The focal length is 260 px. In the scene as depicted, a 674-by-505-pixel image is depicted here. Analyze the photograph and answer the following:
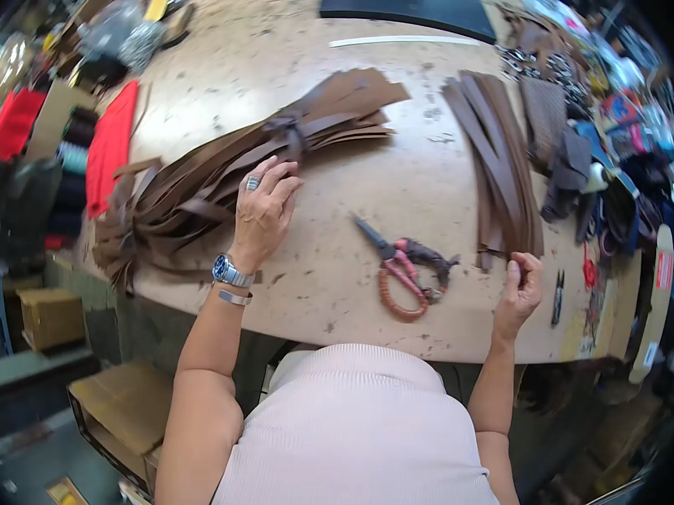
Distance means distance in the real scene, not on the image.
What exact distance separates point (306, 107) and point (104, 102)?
2.456ft

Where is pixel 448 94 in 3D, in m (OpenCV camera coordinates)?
(0.202, -0.279, 0.364)

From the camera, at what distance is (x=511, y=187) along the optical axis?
32.3 centimetres

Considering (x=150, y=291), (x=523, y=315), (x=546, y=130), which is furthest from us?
(x=150, y=291)

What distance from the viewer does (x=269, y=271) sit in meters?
0.397

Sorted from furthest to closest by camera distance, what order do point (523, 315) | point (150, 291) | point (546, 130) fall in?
point (150, 291) → point (546, 130) → point (523, 315)

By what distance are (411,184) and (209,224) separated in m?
0.318

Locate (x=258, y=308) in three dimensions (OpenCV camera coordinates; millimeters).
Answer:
(-125, 90, 398)

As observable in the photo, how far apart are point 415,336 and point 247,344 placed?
925 millimetres

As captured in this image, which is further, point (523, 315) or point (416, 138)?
point (416, 138)

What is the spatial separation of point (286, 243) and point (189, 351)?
21.5 centimetres

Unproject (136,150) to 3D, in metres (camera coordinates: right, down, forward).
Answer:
(-0.454, -0.240, 0.426)

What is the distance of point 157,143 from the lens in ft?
1.367

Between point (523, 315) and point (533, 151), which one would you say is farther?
point (533, 151)

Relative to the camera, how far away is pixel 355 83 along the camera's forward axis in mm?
361

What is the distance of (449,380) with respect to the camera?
1.428ft

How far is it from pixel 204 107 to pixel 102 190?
34.6 cm

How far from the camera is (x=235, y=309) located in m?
0.303

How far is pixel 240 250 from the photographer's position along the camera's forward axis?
29.1 cm

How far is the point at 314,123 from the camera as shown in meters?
0.345

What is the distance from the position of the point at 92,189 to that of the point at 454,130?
2.631 ft

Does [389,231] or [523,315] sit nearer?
[523,315]

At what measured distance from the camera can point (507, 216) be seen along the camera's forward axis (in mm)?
334
